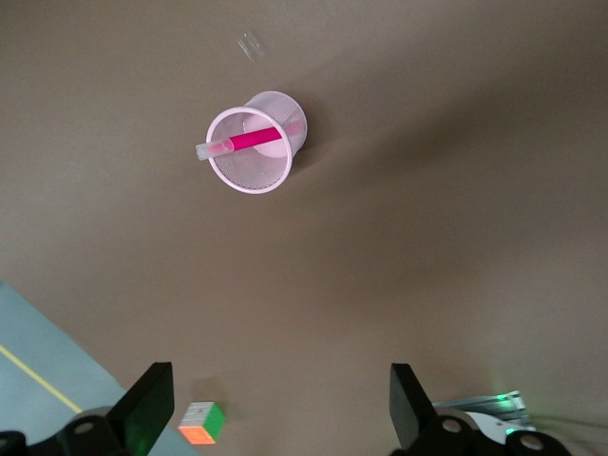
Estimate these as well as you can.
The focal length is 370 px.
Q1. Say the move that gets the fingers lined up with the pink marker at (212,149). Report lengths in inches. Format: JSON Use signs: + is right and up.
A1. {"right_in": -3.2, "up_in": 4.9}

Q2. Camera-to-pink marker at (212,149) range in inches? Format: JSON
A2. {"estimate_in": 14.1}

